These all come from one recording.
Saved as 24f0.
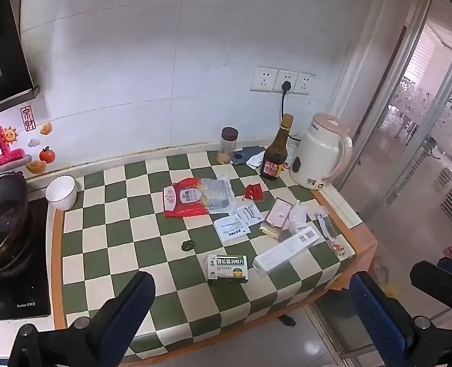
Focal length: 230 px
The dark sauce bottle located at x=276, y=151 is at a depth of 71.3 centimeters.
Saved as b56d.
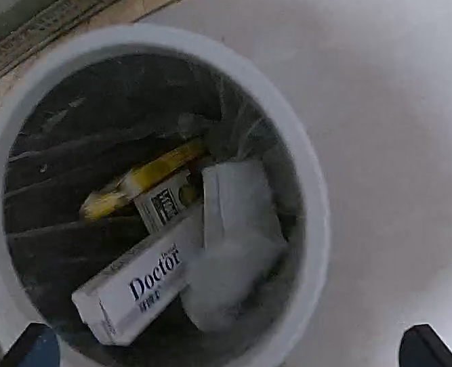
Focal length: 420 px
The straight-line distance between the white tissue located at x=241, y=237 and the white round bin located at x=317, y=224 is 13.1 centimeters.
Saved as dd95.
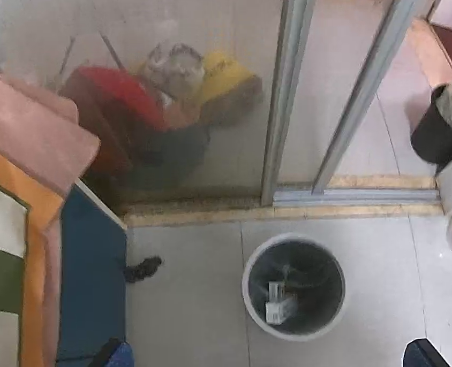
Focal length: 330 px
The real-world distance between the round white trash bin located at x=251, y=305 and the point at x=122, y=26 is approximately 60.3 centimeters.
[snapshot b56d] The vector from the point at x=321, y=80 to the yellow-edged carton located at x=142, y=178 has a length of 25.9 centimeters.
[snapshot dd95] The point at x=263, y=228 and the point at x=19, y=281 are 77.4 centimeters apart.
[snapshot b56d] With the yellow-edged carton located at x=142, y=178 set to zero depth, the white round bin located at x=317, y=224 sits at -10.2 centimeters.
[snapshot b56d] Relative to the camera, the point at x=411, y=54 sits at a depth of 44.0 centimeters.
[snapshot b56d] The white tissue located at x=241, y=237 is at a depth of 33.7 centimeters.
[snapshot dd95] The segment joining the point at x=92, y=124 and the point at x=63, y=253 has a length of 28.7 centimeters.
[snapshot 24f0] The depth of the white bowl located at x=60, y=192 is 53.1 centimeters.
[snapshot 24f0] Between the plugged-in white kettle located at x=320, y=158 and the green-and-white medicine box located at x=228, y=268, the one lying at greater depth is the plugged-in white kettle.
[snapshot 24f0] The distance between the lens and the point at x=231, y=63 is 61.9 centimeters.
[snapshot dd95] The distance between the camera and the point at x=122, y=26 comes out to 44.8 centimeters.
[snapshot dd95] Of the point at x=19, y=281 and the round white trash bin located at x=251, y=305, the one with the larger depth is the round white trash bin located at x=251, y=305.
